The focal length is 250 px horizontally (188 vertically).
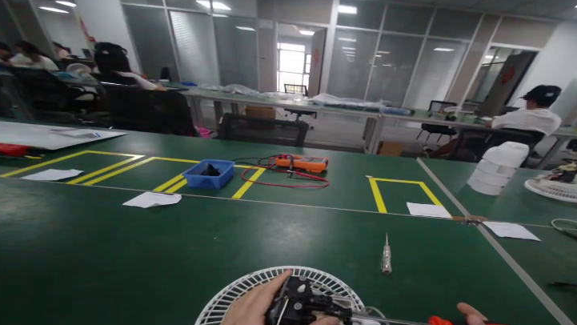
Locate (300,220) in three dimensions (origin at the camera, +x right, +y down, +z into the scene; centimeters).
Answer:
(2.8, 18.1, 57.4)

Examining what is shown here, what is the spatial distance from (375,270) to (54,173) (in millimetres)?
884

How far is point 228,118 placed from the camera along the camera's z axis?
1342 mm

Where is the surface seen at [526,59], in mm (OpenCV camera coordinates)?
(4836, -2779, 4912)

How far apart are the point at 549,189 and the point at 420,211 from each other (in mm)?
575

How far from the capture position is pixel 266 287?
0.25m

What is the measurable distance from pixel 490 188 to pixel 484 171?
0.07m

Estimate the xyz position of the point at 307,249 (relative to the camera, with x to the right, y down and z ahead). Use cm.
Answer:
(3.7, 22.6, 46.5)

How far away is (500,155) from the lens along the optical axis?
2.336 feet

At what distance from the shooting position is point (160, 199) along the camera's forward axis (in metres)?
0.65

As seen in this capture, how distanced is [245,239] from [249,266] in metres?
0.08

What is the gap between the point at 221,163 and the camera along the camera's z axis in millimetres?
820

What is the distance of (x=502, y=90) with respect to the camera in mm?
5351

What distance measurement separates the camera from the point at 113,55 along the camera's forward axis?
9.127 feet

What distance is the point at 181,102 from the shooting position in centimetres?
232.5

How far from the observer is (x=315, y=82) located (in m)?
6.56
